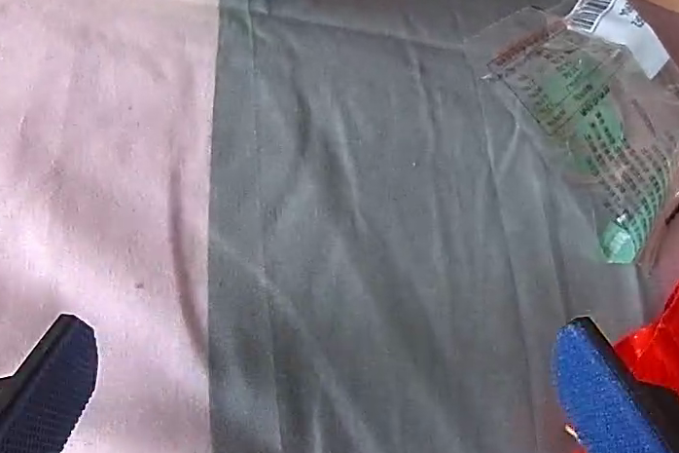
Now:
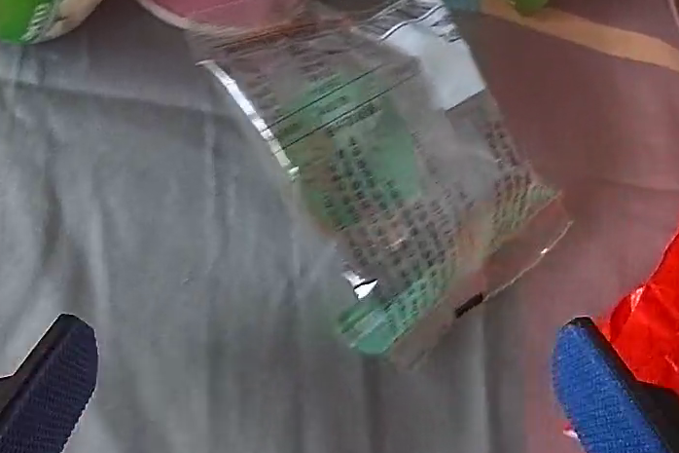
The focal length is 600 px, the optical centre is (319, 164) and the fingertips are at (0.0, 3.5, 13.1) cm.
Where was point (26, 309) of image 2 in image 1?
[289, 190]
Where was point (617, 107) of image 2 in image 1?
out of view
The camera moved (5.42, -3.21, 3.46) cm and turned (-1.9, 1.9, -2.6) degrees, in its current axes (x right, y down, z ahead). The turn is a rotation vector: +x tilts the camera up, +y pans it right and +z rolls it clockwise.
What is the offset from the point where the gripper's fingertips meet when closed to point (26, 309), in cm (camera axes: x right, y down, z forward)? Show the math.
Match in image 1: (289, 190)
Lens distortion: too large to triangulate
Depth ≈ 12.4 cm
Right of the camera ≈ -6.8 cm
Down from the camera ≈ 3.4 cm
From the fingertips = (right, down, depth) − fingertips = (-6.8, 3.4, 12.4) − (0.0, 3.5, 13.1) = (-6.8, -0.1, -0.7) cm
Would the fingertips close on that exact spot? no
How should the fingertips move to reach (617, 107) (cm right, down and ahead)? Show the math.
Match in image 1: out of view, so can't triangulate
Depth ≈ 21.9 cm
Right of the camera ≈ 12.0 cm
Down from the camera ≈ -2.3 cm
From the fingertips = (right, down, depth) − fingertips = (12.0, -2.3, 21.9) − (0.0, 3.5, 13.1) = (12.0, -5.8, 8.8) cm
Would the fingertips close on that exact spot? no
